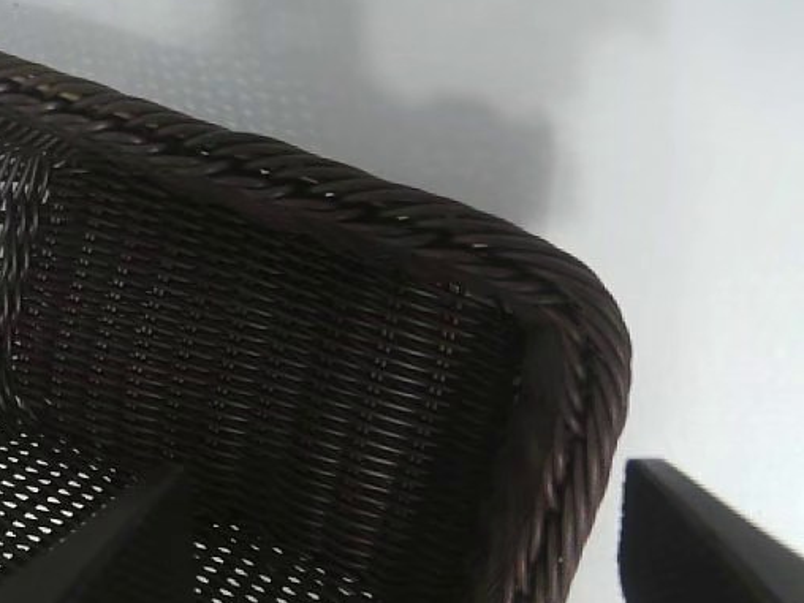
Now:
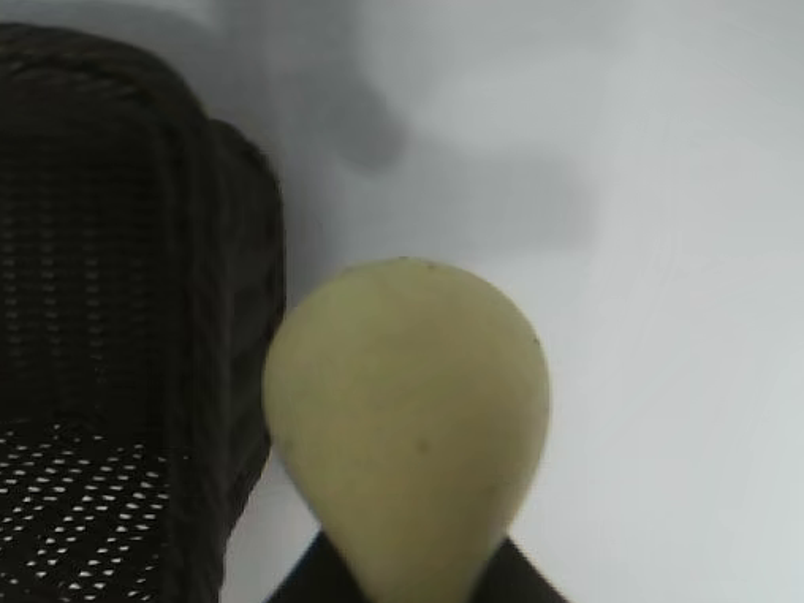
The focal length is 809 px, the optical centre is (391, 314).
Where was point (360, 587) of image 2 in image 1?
on the gripper
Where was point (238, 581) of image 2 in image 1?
out of view
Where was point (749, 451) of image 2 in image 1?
out of view
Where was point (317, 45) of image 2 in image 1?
hidden
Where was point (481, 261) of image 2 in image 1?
hidden
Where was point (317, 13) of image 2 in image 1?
hidden
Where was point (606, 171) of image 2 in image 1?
[720, 396]
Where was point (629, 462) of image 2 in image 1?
out of view
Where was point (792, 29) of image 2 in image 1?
out of view
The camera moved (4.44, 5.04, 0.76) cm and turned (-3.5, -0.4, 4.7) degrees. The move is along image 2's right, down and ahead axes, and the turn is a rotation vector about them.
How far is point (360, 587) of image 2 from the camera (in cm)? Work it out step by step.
In image 1: it moves with the camera, so can't triangulate
Depth by eye ≈ 8.3 cm
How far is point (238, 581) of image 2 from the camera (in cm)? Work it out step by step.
In image 1: out of view, so can't triangulate
Depth by eye ≈ 32.7 cm
